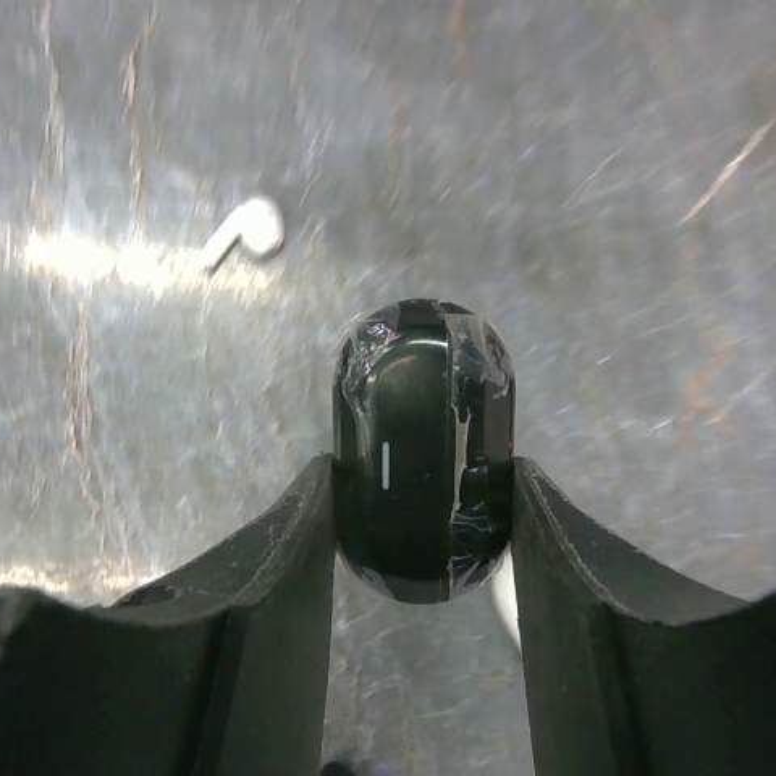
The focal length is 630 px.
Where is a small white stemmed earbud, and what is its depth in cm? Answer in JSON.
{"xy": [248, 235], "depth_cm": 21.5}
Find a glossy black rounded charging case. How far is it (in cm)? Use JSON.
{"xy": [421, 461], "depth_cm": 12.7}
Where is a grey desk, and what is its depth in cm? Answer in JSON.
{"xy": [650, 243], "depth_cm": 27.0}
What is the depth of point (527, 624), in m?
0.125
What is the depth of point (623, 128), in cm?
27.1
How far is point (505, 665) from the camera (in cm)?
23.7
